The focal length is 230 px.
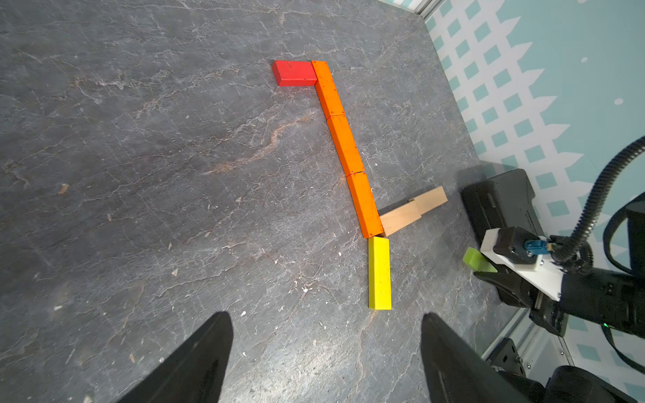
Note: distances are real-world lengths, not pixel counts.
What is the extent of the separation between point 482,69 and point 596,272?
1.652 ft

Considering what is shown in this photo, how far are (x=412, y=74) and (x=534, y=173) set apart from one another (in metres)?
0.35

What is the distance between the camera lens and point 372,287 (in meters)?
0.31

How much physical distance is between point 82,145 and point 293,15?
342mm

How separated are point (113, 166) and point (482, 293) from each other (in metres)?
0.58

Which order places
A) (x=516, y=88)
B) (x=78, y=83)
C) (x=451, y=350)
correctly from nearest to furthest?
(x=451, y=350) → (x=78, y=83) → (x=516, y=88)

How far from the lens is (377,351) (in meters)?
0.30

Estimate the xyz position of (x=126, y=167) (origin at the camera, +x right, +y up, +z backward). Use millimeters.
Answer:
(-187, 31, -219)

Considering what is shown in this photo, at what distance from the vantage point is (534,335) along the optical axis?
0.47 meters

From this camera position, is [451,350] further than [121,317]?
No

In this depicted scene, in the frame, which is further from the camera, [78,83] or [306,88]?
[306,88]

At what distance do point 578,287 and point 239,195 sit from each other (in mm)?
401

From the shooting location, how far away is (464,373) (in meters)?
0.07

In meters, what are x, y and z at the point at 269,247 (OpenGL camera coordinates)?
(-0.060, -0.049, -0.264)

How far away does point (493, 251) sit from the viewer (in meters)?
0.28

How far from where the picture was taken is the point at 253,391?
22.4 centimetres

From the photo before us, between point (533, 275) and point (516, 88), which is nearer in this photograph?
point (533, 275)

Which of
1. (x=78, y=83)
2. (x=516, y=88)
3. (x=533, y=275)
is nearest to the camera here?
(x=78, y=83)

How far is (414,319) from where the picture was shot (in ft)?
1.12

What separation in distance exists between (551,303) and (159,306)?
431 millimetres

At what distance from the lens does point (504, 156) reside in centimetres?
56.5

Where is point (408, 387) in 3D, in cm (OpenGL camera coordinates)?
(11.4, -22.9, -30.7)

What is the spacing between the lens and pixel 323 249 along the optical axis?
297 mm
